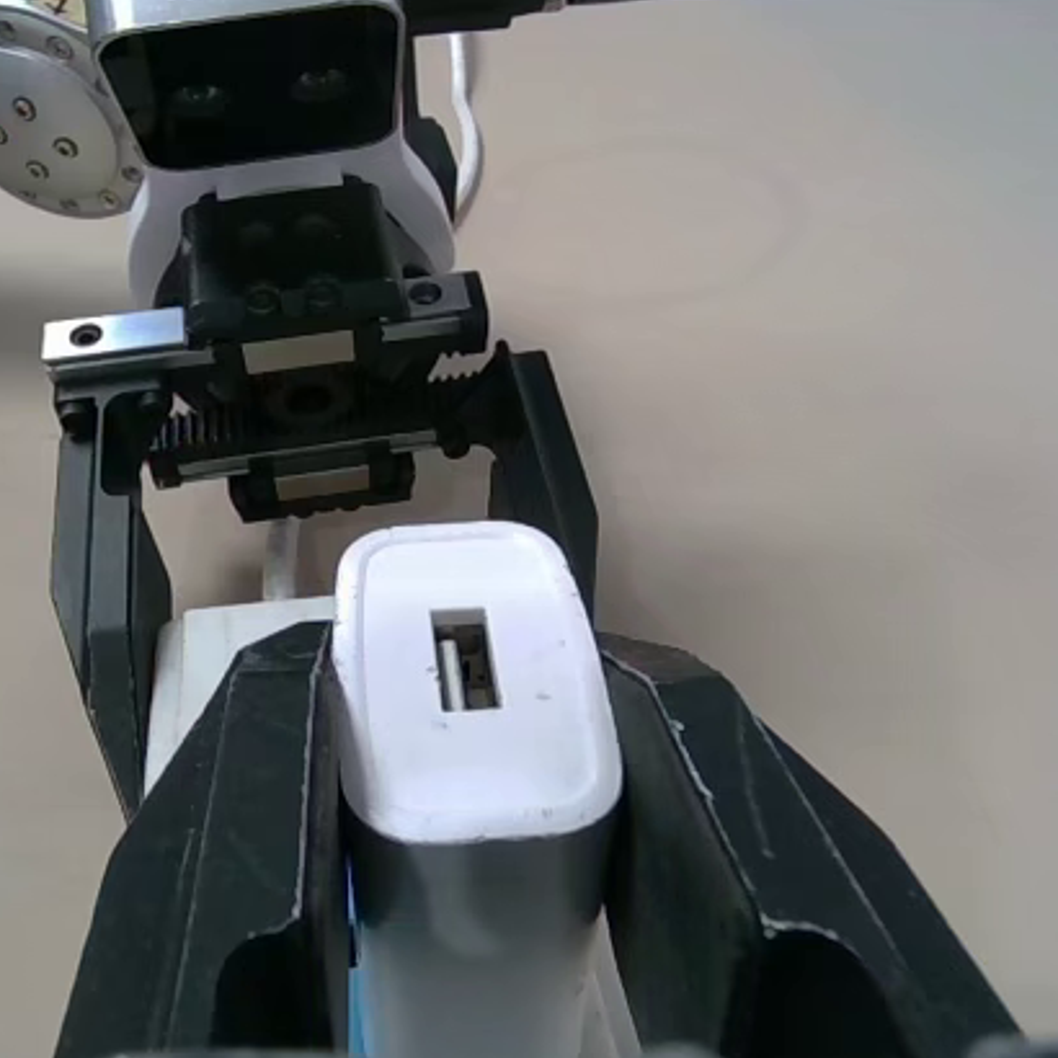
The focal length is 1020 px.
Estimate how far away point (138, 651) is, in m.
0.147
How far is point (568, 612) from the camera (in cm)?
8.8
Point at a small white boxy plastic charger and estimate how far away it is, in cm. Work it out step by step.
Location: (483, 775)
Edges: (353, 820), (617, 798)
Size in pixels = √((617 - 353)² + (820 - 798)²) = 265 px
True size ≈ 2.0 cm
Depth = focal length × true size / size in pixels = 1020 × 2.0 / 265 = 7.7 cm
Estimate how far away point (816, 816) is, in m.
0.067
